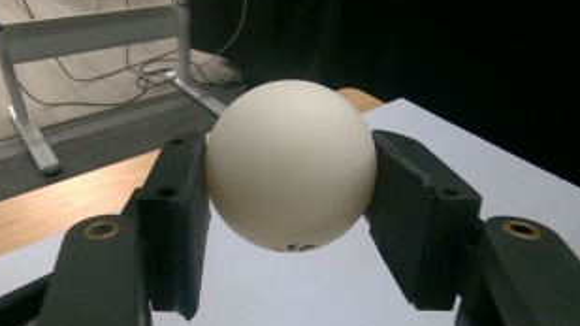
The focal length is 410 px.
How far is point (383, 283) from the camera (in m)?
0.36
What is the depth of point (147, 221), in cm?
8.2
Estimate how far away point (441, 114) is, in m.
1.40
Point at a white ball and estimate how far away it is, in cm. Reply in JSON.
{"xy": [290, 164], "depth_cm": 9.9}
